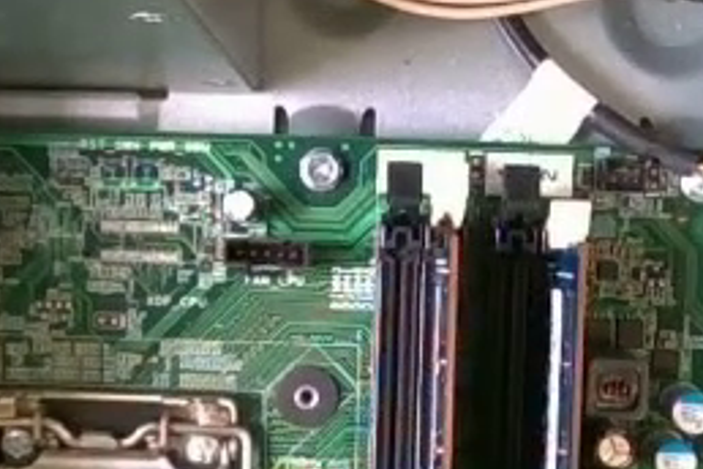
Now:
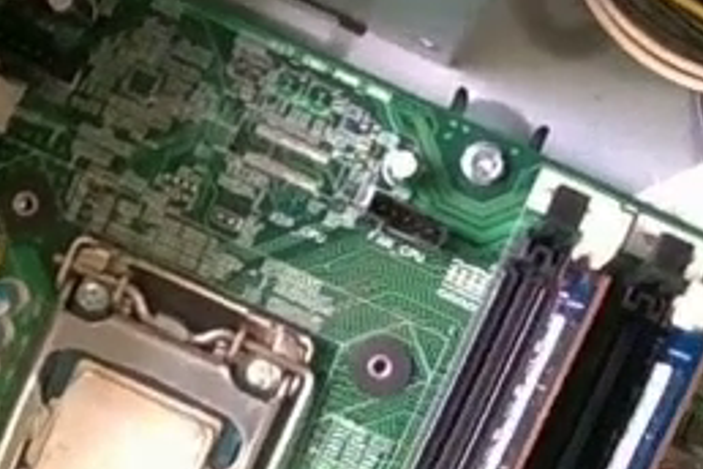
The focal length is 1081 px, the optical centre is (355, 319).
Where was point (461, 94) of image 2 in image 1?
[280, 112]
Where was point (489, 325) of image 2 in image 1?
[386, 318]
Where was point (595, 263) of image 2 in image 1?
[455, 221]
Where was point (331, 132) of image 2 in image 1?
[169, 200]
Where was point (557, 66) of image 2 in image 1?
[358, 48]
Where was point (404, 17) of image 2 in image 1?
[179, 71]
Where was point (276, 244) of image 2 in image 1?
[164, 324]
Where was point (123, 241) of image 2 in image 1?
[24, 380]
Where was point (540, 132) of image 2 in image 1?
[367, 116]
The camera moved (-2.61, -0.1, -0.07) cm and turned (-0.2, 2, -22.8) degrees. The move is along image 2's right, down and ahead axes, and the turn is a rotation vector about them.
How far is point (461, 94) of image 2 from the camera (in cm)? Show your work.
Same point in image 1: (280, 112)
Lens distortion: small
With the camera's turn undone = (280, 112) rotated by (0.2, -2, 22.8) degrees = (330, 87)
Disparity in x = 330 − 461 = -131 px
Pixels from centre = 330 − 355 = -25 px
Depth = (focal length × move right − pixels from centre × move ahead) / disparity = (1081 × (-2.61) − (-25) × (-0.07)) / (-131) = (-2821.41 − 1.75) / (-131) = -2823.16 / (-131) = 21.6 cm
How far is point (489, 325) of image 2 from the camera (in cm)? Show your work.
Same point in image 1: (386, 318)
Lens distortion: small
With the camera's turn undone = (386, 318) rotated by (0.2, -2, 22.8) degrees = (348, 319)
Disparity in x = 348 − 489 = -141 px
Pixels from centre = 348 − 355 = -7 px
Depth = (focal length × move right − pixels from centre × move ahead) / disparity = (1081 × (-2.61) − (-7) × (-0.07)) / (-141) = (-2821.41 − 0.49) / (-141) = -2821.9 / (-141) = 20.0 cm
